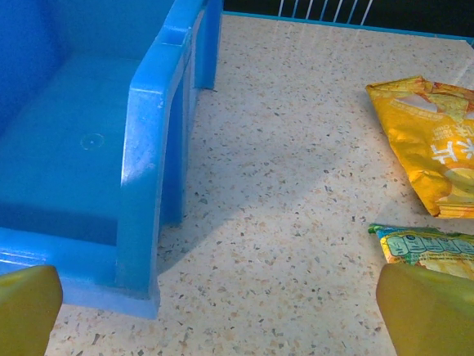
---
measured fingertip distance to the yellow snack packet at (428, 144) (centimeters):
20.6
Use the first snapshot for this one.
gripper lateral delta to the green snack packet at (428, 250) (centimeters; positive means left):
-11.0
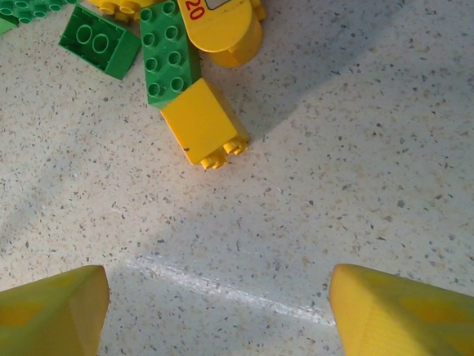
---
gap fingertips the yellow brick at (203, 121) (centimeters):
10.1
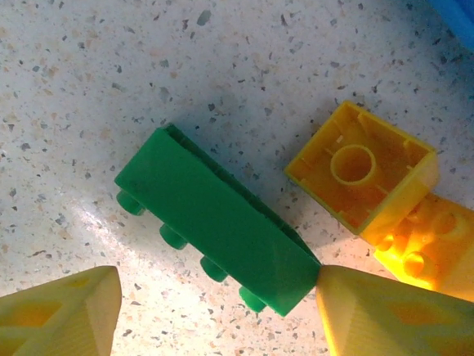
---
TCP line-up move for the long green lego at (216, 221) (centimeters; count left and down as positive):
0.1, -2.2
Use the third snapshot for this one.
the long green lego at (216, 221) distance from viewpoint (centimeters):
8.3
